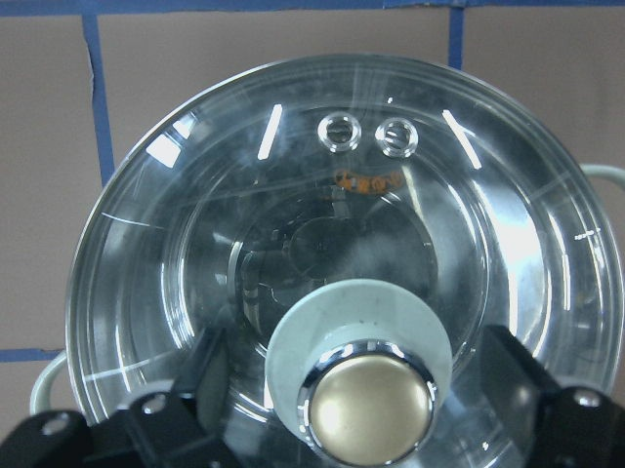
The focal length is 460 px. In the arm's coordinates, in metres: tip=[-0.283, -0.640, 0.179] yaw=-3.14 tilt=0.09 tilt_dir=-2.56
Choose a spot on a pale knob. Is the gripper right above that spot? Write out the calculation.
Pale knob: pixel (366, 396)
Where the gripper would land: (353, 343)
Gap right in the picture ~ 0.002 m
Gap up in the picture ~ -0.008 m
Picture right, in the arm's axes = (cos(yaw), sin(yaw)) = (cos(-3.14), sin(-3.14)) = (-1.000, -0.002)
Picture up, in the arm's axes = (-sin(yaw), cos(yaw)) = (0.002, -1.000)
Move = gap right * picture right + gap up * picture up = 0.002 * (-1.000, -0.002) + (-0.008) * (0.002, -1.000) = (-0.002, 0.008) m
New position = tip + move = (-0.283, -0.640) + (-0.002, 0.008) = (-0.285, -0.632) m
Length of the move = sqrt((-0.002)**2 + 0.008**2) = 0.008 m
Lined up (within 0.02 m)? 0.008 < 0.02, so yes
